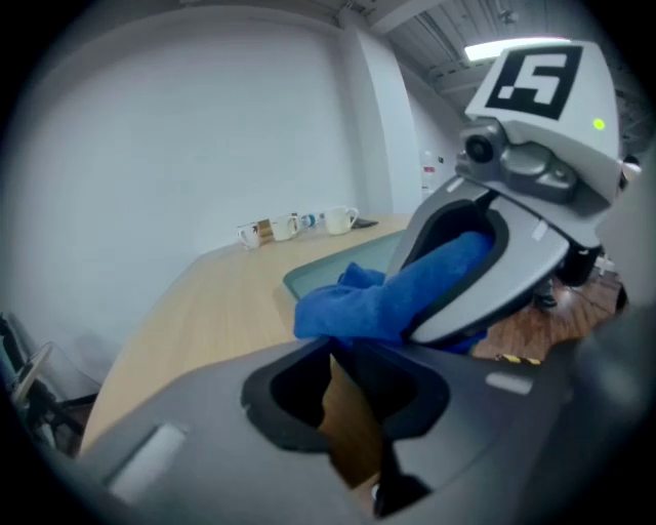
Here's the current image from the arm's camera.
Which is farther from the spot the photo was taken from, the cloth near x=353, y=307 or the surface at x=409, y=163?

The surface at x=409, y=163.

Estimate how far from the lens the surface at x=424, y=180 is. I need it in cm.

Approx. 132.9 centimeters.

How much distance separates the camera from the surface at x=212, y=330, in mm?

Approx. 152 millimeters.

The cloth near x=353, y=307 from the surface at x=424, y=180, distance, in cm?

Approx. 175.9 centimeters.

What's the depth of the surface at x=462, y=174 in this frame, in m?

Approx. 0.082 meters.

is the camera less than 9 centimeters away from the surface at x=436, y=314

Yep.

